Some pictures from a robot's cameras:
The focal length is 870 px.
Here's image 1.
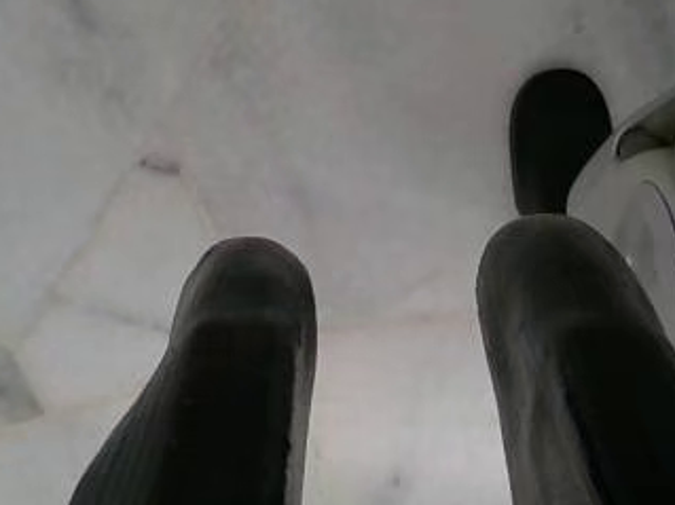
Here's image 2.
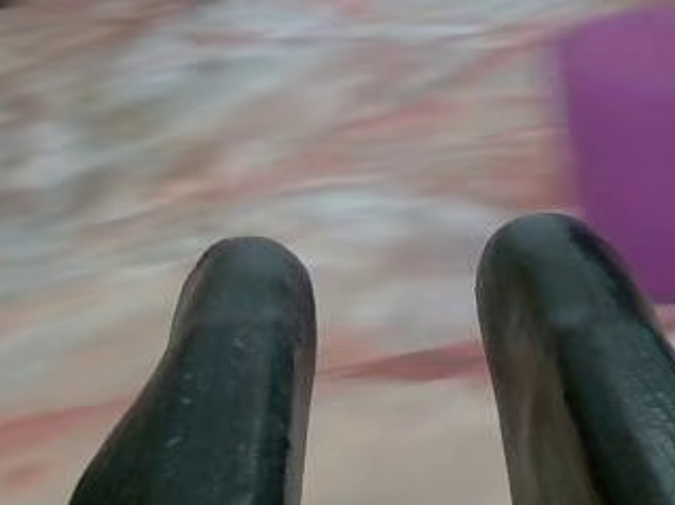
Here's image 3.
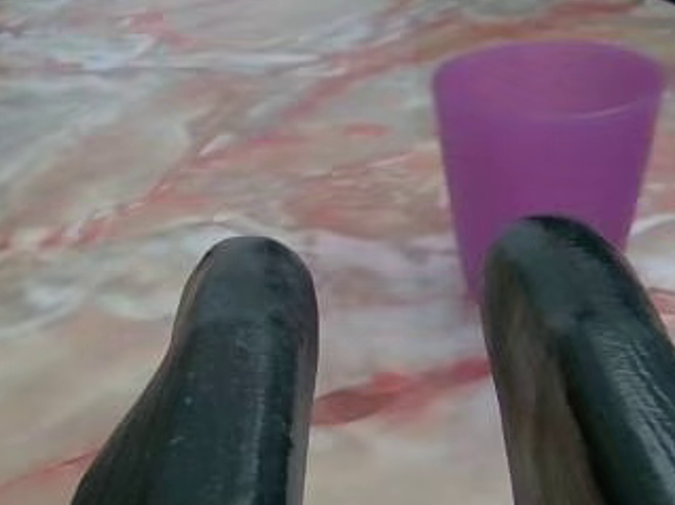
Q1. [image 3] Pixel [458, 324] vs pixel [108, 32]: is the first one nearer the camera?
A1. yep

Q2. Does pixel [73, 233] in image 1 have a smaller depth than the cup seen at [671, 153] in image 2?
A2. nope

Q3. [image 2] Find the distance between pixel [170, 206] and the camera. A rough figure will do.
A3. 40 cm

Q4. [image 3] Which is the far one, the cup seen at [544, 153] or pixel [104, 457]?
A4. the cup seen at [544, 153]

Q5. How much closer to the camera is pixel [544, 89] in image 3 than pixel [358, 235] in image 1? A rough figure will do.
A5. 34 cm

